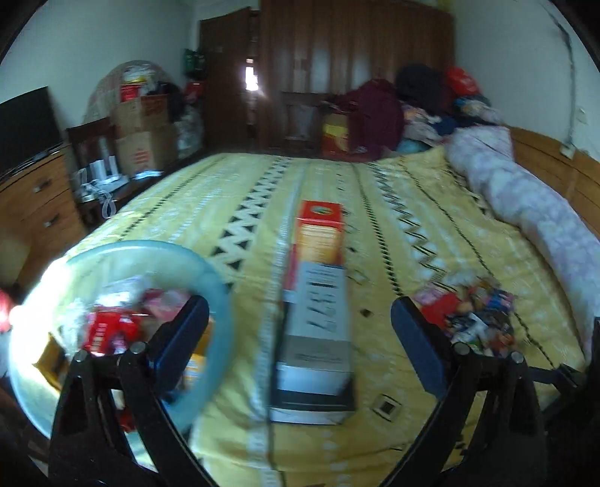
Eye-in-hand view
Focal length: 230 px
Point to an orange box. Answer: (321,236)
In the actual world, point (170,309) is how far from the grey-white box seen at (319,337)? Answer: 194 millimetres
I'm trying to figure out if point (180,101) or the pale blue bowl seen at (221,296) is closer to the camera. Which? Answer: The pale blue bowl seen at (221,296)
